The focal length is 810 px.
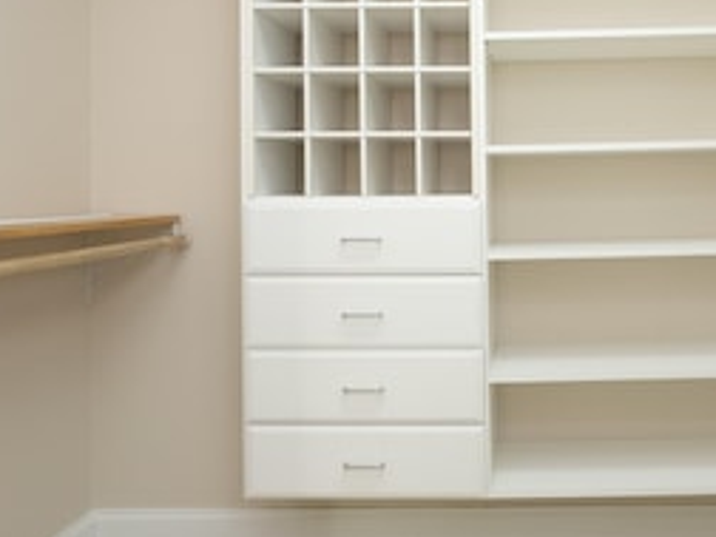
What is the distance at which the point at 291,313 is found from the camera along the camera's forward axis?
2150mm

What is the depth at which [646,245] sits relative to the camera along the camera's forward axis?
201 cm

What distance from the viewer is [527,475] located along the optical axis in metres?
2.17

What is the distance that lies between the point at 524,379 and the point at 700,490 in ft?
1.72

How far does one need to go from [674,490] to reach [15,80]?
1.99m

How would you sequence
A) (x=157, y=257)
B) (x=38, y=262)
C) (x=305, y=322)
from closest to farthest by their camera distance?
(x=38, y=262), (x=305, y=322), (x=157, y=257)

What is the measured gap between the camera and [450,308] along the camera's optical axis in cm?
206

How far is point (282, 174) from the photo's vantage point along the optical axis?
232cm

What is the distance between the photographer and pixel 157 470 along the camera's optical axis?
265cm

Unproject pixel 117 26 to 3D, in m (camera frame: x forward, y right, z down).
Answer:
(2.53, -0.71, -0.74)

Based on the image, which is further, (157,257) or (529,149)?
(157,257)

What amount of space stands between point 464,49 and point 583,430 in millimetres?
1188

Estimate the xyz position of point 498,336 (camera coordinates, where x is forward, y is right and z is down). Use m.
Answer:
(2.41, 0.43, 0.20)

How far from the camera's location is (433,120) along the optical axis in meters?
2.42

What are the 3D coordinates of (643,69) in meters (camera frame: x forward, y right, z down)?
(2.26, 0.85, -0.59)

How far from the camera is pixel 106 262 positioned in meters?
2.59

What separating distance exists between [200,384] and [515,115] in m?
1.24

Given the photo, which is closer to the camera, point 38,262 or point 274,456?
point 38,262

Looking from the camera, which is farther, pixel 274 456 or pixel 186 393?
pixel 186 393

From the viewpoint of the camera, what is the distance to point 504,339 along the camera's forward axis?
7.94 ft

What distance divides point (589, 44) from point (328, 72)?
696 millimetres

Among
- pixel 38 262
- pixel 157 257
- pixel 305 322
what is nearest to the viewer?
pixel 38 262

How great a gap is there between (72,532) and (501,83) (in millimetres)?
1777
